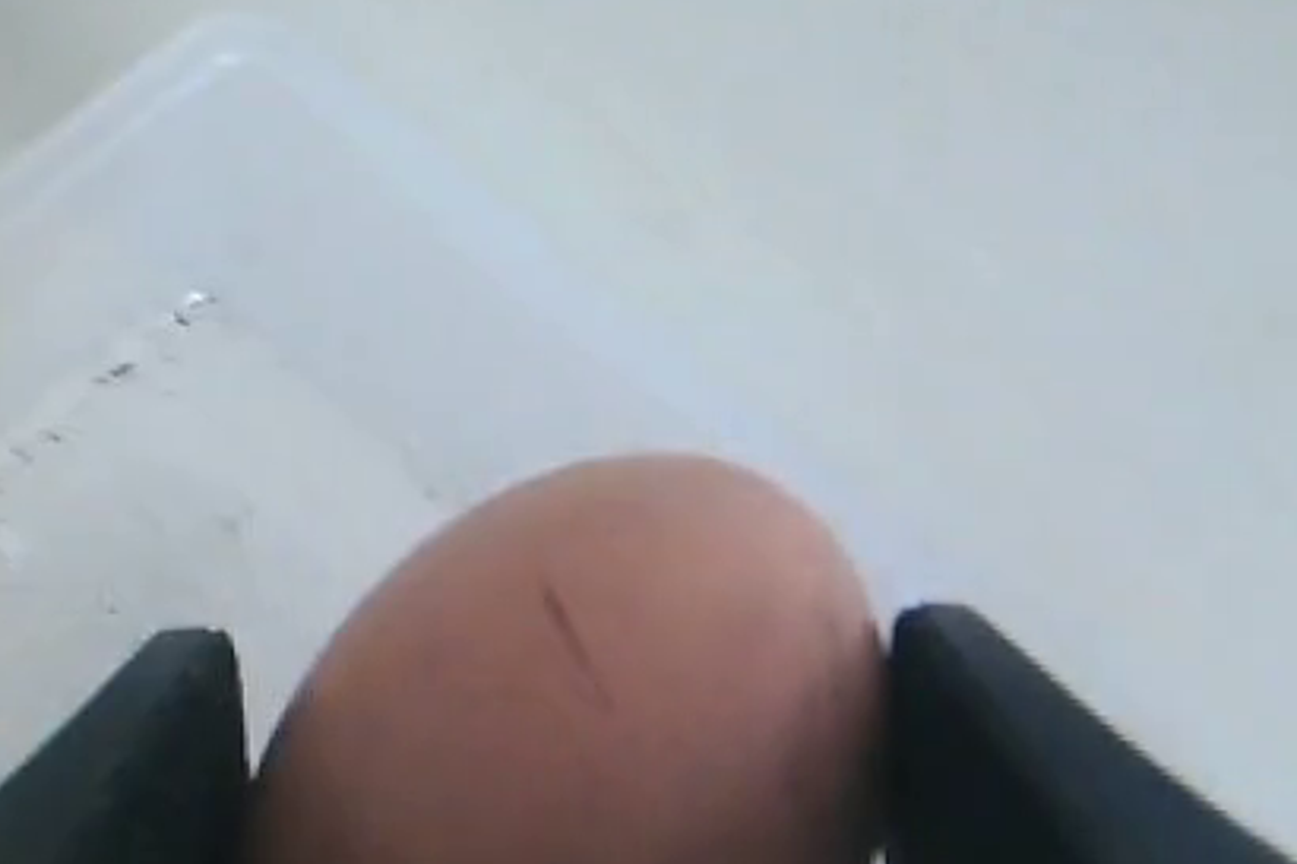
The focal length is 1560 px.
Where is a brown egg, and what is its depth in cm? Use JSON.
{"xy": [561, 849], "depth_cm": 8.7}
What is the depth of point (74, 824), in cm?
8.5
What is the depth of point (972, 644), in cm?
10.7
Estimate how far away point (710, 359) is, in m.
0.25
